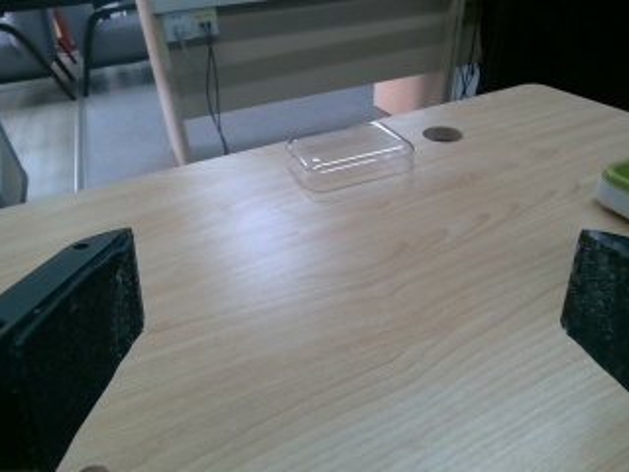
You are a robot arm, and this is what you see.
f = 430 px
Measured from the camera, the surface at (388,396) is 25.2 cm away.
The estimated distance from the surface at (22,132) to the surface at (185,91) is 153.9 cm.
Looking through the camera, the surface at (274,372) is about 27.0 cm away.
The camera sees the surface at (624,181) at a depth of 36.5 cm.
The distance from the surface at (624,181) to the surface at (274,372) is 33.2 cm.
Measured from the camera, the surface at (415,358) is 27.2 cm away.
